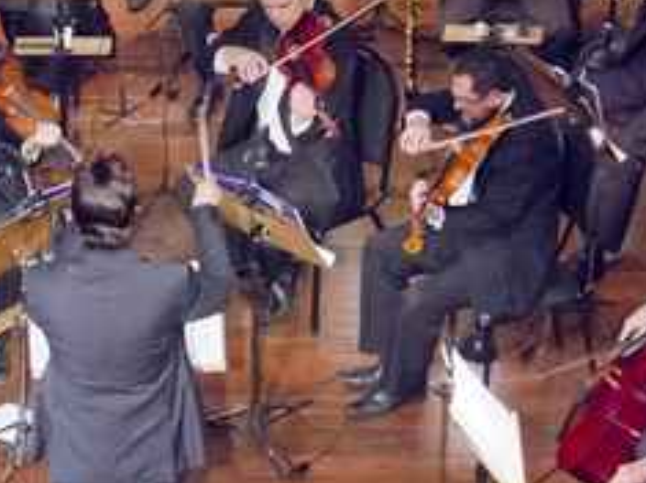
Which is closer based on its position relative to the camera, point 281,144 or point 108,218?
point 108,218

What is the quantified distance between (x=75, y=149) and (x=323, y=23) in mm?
1195

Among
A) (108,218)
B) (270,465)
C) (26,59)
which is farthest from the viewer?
(26,59)

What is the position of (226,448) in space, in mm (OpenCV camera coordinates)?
(-300, 647, 7592)

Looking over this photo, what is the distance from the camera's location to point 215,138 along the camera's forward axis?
30.3ft

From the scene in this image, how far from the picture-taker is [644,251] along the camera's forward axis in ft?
28.5

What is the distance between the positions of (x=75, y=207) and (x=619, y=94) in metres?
3.12

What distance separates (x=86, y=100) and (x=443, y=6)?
1.52m

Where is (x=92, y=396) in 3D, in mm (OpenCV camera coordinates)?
(-576, 388, 6058)

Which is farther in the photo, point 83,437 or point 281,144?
point 281,144

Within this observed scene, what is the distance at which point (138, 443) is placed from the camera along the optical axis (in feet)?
19.9

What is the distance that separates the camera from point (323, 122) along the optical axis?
7.93 metres

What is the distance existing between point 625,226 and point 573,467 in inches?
56.9

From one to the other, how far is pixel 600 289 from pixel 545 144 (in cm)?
108

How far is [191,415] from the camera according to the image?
20.3ft

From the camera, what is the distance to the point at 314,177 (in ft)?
26.1

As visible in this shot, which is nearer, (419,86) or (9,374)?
(9,374)

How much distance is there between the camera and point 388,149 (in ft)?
26.3

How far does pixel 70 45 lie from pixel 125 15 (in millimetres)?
1597

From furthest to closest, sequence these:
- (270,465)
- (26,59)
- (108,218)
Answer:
(26,59)
(270,465)
(108,218)

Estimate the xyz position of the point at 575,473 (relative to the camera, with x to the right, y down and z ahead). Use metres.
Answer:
(0.73, 0.67, 7.12)

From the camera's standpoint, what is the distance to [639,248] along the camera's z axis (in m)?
8.71

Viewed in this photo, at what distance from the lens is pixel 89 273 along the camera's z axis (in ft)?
19.6
